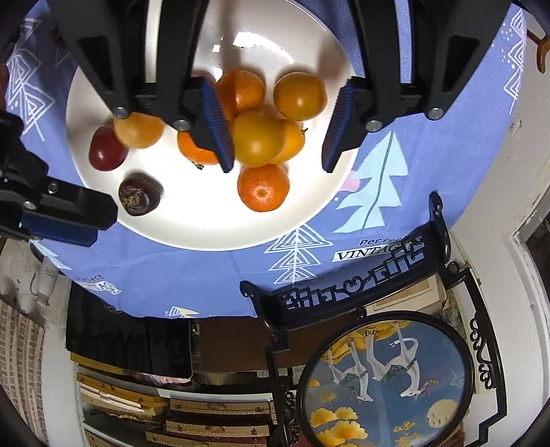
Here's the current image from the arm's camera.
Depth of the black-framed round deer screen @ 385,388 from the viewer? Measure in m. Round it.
0.23 metres

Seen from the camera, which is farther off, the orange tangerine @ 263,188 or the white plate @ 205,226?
the white plate

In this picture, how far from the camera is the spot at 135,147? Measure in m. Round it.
0.13 metres

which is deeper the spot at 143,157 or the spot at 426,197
the spot at 426,197

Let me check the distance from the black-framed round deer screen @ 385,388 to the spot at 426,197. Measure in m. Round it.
0.31 metres

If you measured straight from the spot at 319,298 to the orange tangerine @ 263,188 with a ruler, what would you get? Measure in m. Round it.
0.29 metres

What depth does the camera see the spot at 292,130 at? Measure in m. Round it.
0.15 metres

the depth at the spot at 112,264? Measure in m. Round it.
0.30 metres

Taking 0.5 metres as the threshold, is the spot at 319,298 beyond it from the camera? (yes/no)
no

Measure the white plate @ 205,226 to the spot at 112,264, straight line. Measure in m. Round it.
0.23 metres

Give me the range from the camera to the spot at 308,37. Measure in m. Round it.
0.10 metres

